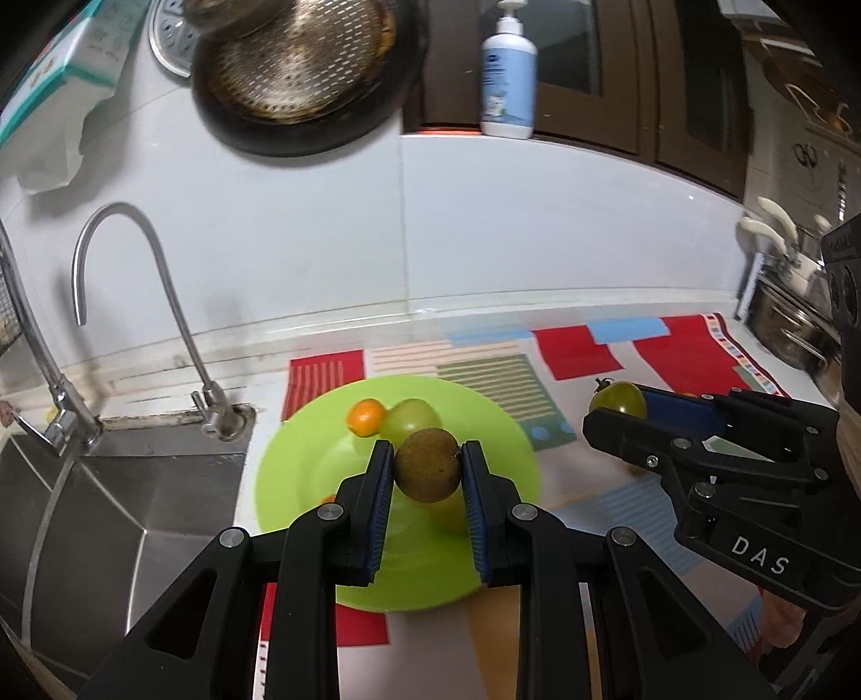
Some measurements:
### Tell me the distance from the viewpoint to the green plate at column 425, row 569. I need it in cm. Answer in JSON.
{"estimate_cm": 18.3}

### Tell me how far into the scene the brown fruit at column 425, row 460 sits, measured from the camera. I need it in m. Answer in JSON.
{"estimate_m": 0.109}

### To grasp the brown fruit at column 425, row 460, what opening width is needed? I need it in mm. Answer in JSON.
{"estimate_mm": 23}

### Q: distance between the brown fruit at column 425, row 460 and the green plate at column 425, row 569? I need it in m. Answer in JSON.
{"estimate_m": 0.123}

